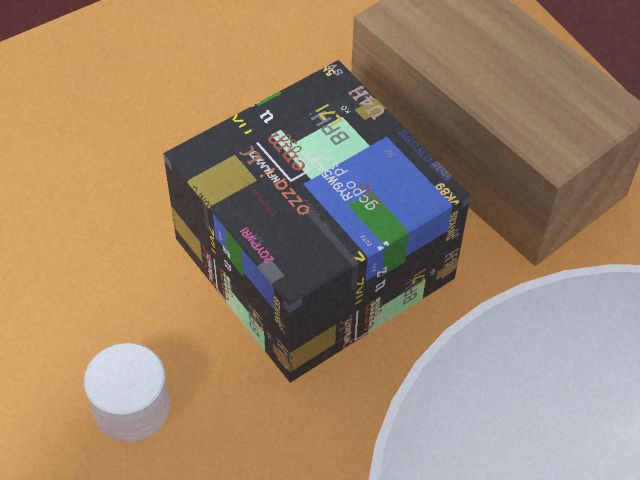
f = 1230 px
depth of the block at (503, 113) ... 44.4 cm
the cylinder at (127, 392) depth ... 41.2 cm
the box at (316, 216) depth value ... 41.4 cm
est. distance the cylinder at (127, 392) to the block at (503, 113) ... 16.6 cm
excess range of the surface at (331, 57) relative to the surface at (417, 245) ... 10.6 cm
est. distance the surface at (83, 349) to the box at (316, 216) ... 10.3 cm
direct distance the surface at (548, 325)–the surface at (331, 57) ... 17.2 cm
